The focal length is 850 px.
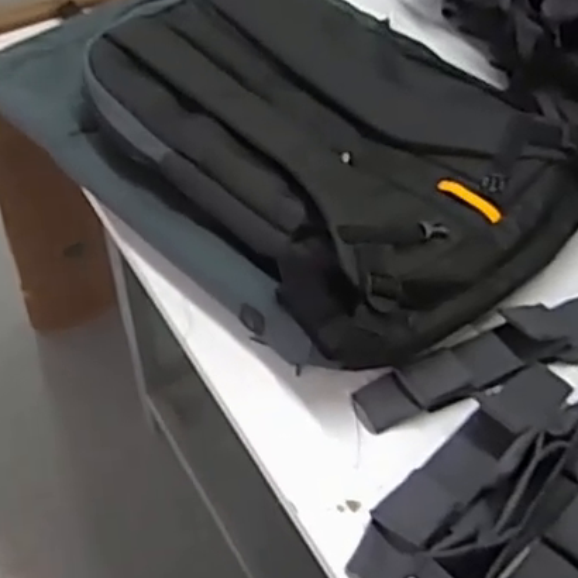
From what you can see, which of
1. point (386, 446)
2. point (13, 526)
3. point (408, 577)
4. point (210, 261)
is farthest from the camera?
point (13, 526)

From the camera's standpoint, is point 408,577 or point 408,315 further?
point 408,315

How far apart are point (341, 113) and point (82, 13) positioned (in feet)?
1.310

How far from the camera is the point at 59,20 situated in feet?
3.485

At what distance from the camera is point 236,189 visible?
29.70 inches

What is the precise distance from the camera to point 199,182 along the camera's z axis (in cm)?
76.8

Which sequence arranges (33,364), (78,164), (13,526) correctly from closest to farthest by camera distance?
(78,164)
(13,526)
(33,364)

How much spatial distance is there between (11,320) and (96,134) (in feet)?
3.171

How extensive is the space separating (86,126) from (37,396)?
87.0 centimetres

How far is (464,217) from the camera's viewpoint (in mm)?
739

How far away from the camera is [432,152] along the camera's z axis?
80.3 cm

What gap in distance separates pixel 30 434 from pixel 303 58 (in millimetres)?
968

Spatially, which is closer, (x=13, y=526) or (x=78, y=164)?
(x=78, y=164)

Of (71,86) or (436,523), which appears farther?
(71,86)

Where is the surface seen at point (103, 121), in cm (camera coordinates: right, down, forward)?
(-18.1, -16.2, 83.2)

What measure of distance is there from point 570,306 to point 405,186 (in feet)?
0.577

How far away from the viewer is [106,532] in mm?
1502

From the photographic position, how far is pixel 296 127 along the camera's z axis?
2.663 ft

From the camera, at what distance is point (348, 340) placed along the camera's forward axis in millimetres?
631

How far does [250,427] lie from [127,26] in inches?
17.58

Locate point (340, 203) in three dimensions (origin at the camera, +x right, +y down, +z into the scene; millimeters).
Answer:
(42, -70, 709)

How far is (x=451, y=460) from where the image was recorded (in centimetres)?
63.1

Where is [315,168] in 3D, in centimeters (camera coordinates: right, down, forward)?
(2.2, -10.5, 75.1)
